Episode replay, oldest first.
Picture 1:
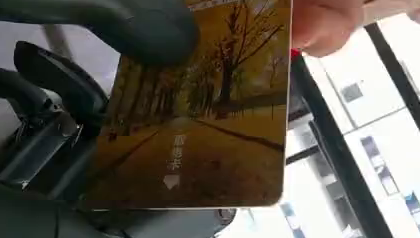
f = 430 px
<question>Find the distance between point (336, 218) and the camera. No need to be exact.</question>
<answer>11 feet</answer>
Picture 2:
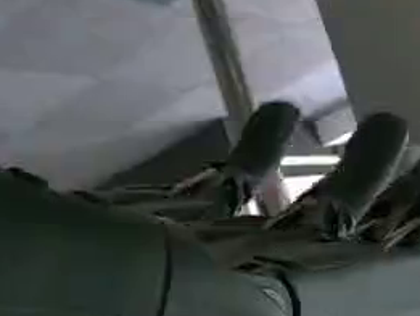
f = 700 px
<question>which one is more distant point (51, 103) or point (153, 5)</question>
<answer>Point (51, 103)</answer>
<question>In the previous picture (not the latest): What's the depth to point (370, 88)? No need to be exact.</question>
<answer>11 feet</answer>
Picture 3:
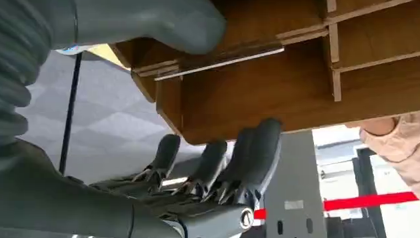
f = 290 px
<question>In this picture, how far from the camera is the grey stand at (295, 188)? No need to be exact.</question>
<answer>3 feet</answer>
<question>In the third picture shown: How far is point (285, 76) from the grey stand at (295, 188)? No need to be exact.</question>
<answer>3 feet</answer>
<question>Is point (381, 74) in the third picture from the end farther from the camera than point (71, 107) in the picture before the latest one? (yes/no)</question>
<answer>Yes</answer>
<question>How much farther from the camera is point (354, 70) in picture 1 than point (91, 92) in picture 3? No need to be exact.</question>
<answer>5 feet</answer>
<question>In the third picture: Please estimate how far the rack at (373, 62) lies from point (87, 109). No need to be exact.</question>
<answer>7 feet</answer>
